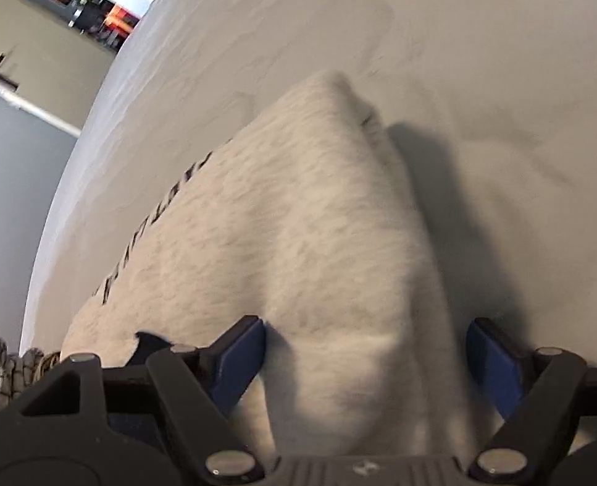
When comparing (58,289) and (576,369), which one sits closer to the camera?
(576,369)

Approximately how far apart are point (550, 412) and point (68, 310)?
65.0 centimetres

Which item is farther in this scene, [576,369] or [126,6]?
[126,6]

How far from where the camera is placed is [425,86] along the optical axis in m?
0.201

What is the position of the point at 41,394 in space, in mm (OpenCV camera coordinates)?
(-51, 29, 76)

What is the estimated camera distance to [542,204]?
13.8 cm

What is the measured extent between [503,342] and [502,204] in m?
0.065

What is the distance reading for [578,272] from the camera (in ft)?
0.396

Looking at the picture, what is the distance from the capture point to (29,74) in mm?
2031

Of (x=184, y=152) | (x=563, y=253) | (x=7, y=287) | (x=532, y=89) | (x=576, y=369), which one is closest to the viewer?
(x=576, y=369)

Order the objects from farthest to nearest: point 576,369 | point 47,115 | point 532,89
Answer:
point 47,115, point 532,89, point 576,369

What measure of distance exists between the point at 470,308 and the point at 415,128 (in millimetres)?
90

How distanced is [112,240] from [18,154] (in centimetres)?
187.9

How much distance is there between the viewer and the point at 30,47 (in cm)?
209.3

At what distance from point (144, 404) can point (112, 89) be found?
1203mm

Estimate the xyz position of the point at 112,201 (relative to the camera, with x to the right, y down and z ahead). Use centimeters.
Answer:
(-25.1, -5.2, 57.8)

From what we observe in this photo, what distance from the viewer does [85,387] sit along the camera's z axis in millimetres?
78

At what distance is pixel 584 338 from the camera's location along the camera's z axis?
11.3cm

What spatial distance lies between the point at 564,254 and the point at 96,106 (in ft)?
4.764

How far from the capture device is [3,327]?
1631 mm

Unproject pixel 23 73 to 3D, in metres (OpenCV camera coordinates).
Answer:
(-1.498, -0.851, 1.996)

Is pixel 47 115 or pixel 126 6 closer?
pixel 47 115

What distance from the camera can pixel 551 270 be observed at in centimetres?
12.8
